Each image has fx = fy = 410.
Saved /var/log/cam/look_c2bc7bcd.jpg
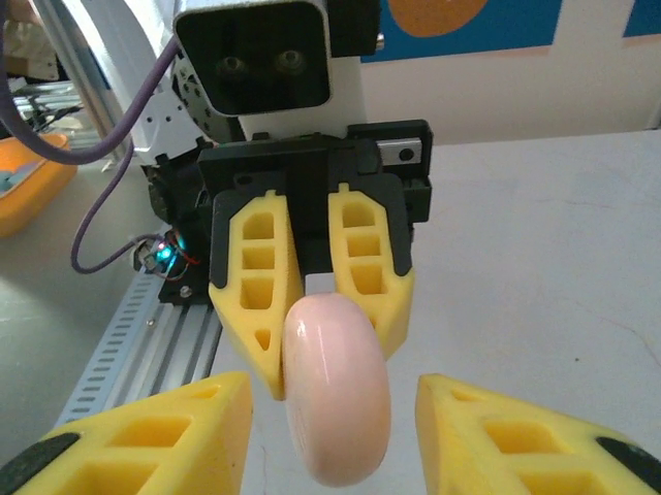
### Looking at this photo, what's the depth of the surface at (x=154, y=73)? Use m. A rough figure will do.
0.15 m.

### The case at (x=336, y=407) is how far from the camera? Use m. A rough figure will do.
0.08 m.

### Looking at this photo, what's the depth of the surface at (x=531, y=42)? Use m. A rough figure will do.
0.66 m.

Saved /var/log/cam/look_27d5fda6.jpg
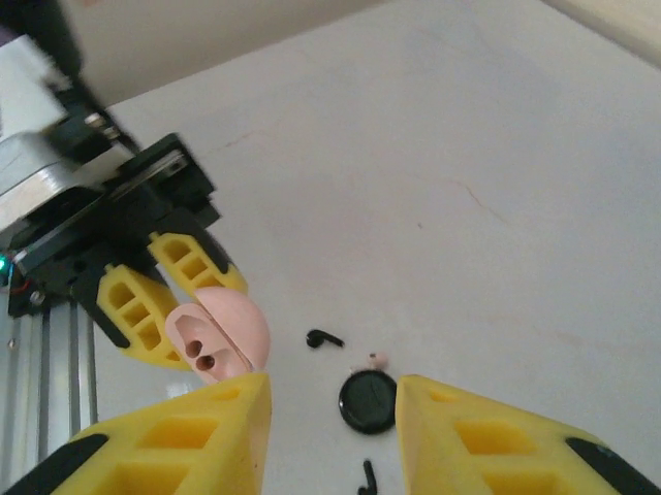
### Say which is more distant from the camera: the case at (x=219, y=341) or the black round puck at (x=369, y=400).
The black round puck.

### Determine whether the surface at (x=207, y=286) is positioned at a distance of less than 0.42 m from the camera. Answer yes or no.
Yes.

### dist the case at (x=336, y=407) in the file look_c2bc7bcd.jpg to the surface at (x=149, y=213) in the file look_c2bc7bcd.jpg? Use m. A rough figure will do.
0.61 m.

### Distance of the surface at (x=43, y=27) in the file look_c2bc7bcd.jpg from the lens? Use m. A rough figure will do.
0.57 m.

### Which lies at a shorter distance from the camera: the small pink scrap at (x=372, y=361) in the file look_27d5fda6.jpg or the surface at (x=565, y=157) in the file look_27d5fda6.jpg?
The small pink scrap at (x=372, y=361) in the file look_27d5fda6.jpg.

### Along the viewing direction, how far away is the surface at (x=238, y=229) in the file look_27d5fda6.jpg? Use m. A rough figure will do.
0.45 m.

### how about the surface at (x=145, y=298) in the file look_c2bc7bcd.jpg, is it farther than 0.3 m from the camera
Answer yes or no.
Yes.

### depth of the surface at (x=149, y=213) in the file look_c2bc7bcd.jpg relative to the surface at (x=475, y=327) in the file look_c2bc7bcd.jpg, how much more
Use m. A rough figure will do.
0.22 m.

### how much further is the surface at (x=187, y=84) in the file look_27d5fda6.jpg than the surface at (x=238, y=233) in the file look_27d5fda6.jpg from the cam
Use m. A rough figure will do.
0.18 m.

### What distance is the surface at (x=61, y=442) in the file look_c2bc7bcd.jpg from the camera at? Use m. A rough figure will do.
0.06 m.

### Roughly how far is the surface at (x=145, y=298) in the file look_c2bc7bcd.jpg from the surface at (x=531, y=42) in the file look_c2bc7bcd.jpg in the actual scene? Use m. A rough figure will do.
0.70 m.

